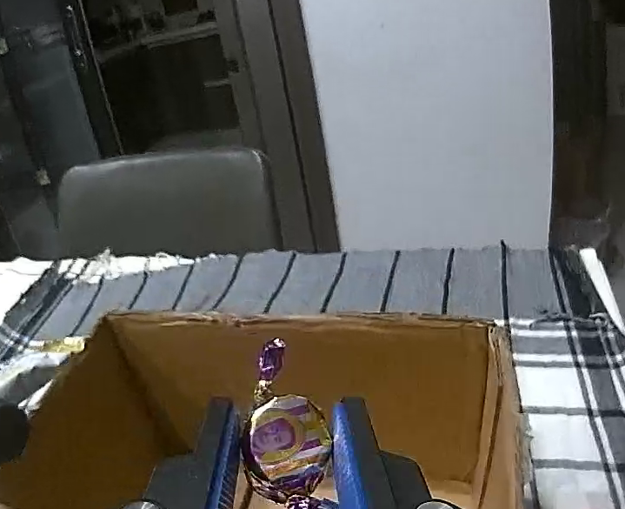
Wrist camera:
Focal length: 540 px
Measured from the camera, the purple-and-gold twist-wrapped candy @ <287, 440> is 11.8 centimeters away.
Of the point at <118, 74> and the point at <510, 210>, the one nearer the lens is the point at <510, 210>.
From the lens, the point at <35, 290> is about 67.4 centimeters away.
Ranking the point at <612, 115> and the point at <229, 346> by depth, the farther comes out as the point at <612, 115>.
